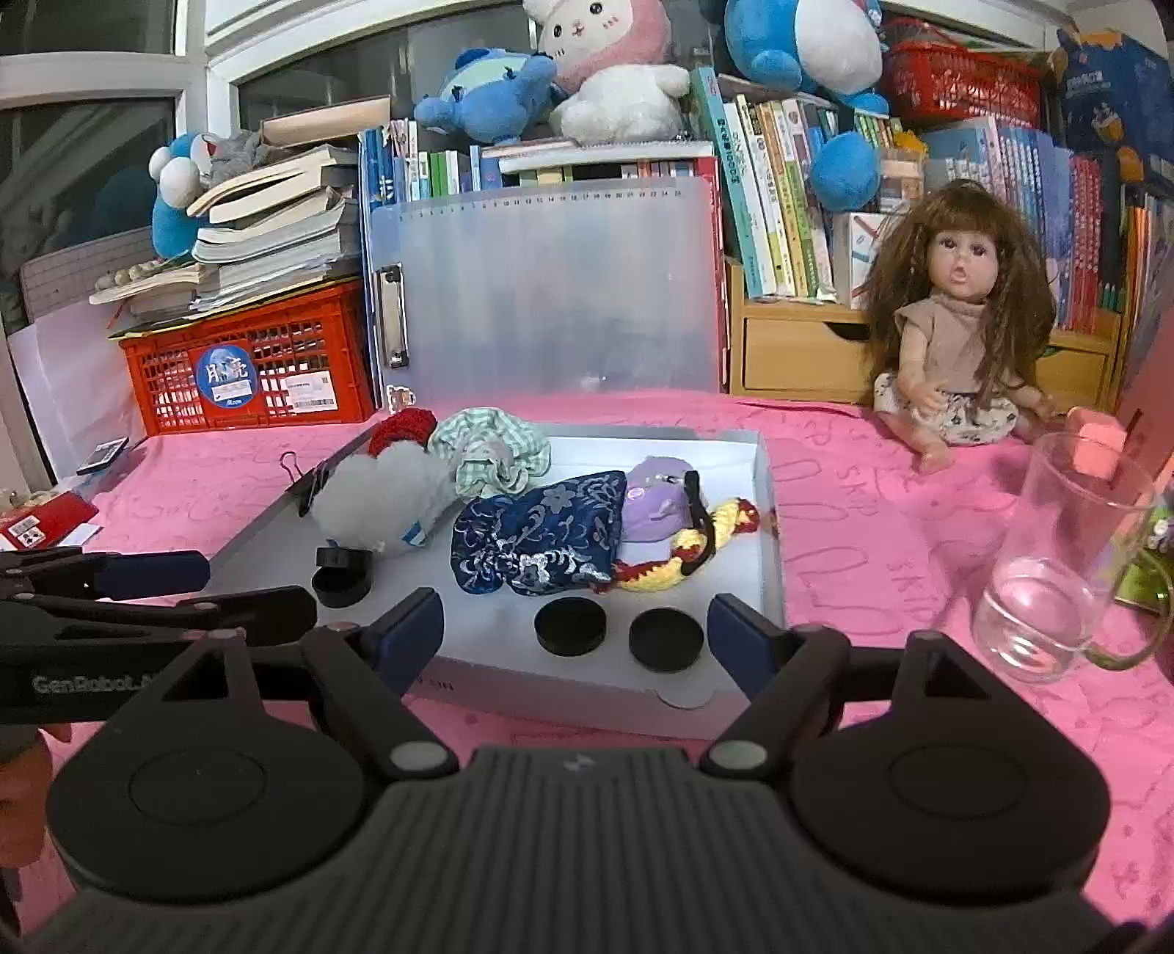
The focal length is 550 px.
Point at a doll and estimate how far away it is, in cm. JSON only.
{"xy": [960, 296], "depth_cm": 36.5}
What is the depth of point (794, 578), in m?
0.27
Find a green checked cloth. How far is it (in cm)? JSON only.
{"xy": [495, 448], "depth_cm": 34.2}
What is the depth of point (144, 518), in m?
0.38
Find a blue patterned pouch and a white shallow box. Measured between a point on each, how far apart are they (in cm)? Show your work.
Blue patterned pouch: pixel (552, 538), depth ≈ 26.2 cm
White shallow box: pixel (569, 687), depth ≈ 18.9 cm
Gap in the image plane ≈ 4.7 cm
Depth gap = 26.2 − 18.9 = 7.3 cm
Total distance = √(gap in the image plane² + depth gap²) = √(4.7² + 7.3²) = 8.7 cm
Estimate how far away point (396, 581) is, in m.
0.29
